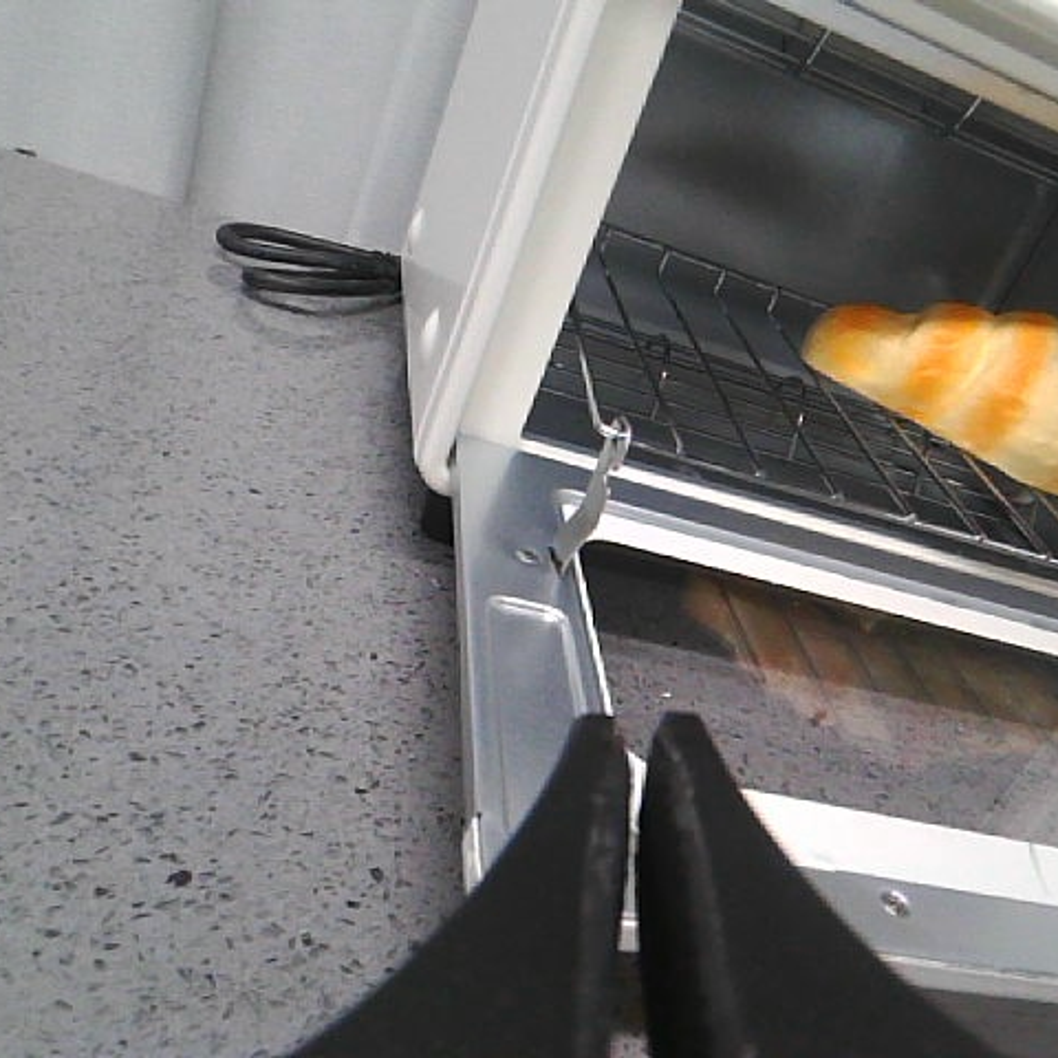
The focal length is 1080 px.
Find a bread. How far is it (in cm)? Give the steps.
Location: (1041, 395)
Edges: (1005, 471), (1053, 320)
Apparent span = √((1053 − 1005)² + (471 − 320)²) = 158 px
Physical span ≈ 5.1 cm
Depth = focal length × physical span ÷ apparent span = 1080 × 5.1 ÷ 158 = 34.9 cm
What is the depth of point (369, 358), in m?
0.445
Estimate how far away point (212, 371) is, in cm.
38.3
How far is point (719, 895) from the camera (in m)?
0.077
